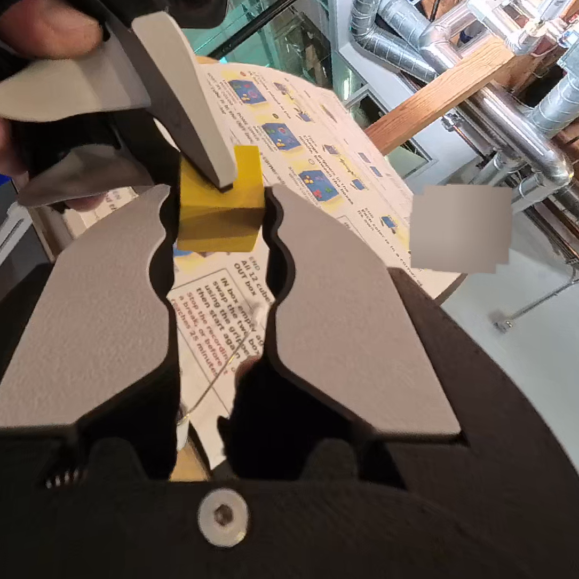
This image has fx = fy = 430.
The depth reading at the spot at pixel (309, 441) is 3 inches.
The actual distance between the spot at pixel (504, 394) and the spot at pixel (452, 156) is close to 169 inches.
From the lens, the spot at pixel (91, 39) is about 4 inches away.
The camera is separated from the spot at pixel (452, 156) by 155 inches.
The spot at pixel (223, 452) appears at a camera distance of 9 inches.
